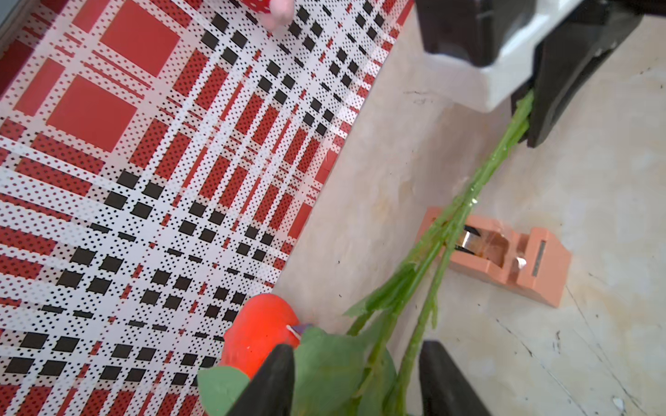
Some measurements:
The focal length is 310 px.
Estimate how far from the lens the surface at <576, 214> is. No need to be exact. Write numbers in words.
Twenty-six centimetres
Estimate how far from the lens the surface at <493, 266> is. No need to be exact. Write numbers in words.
Twenty-five centimetres
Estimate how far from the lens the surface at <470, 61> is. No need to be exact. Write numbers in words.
Ten centimetres
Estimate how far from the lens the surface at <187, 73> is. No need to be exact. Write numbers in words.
Forty-seven centimetres
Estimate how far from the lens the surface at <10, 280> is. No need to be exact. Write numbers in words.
Forty-two centimetres
